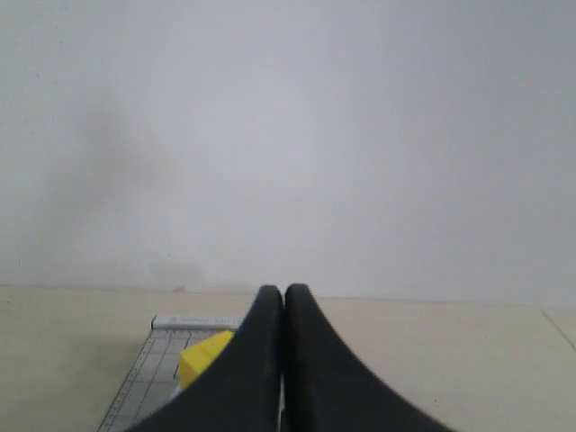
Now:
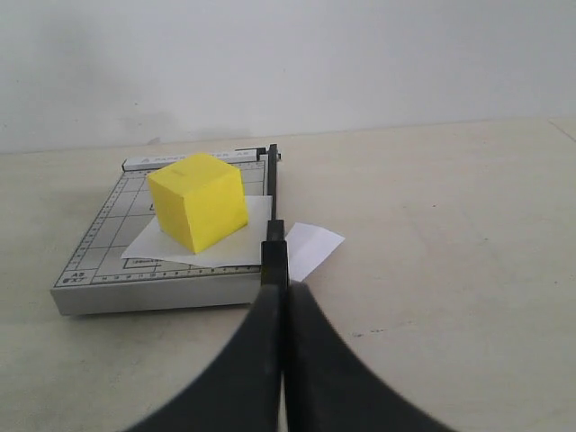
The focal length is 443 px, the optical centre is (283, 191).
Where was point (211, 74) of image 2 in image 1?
[240, 238]
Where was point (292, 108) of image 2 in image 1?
[307, 273]
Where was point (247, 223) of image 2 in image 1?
hidden
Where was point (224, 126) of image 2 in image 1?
[244, 282]
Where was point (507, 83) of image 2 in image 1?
[503, 273]
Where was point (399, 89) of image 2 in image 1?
[405, 267]
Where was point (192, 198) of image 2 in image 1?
hidden
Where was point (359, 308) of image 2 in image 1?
out of view
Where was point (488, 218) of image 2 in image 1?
[485, 418]
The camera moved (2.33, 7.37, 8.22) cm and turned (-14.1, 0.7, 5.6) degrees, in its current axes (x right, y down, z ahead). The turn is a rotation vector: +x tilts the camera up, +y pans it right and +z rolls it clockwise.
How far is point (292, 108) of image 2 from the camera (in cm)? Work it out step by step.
In image 1: (307, 273)
Lens distortion: small
Corrected for the turn = (307, 273) rotated by (14.1, -0.7, -5.6) degrees = (304, 161)
Shift in y = 161 − 108 = 53 px
Pixels from centre = 161 − 191 = -30 px
Depth = (focal length × move down − pixels from centre × move ahead) ÷ shift = (443 × 7.37 − (-30) × 8.22) ÷ 53 = (3264.91 − (-246.6)) ÷ 53 = 3511.51 ÷ 53 = 66.3 cm
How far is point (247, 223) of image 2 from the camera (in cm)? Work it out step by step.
In image 1: hidden, so can't triangulate
Depth by eye ≈ 43.3 cm
